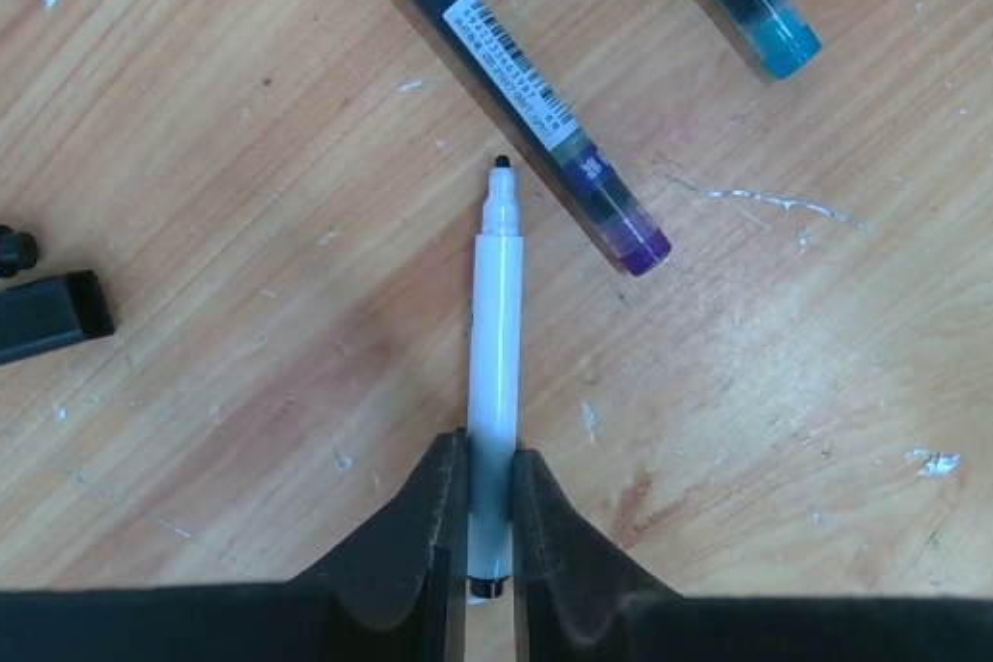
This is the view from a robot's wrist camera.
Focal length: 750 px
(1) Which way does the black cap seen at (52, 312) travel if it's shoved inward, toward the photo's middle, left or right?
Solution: right
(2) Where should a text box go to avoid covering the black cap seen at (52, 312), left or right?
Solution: right
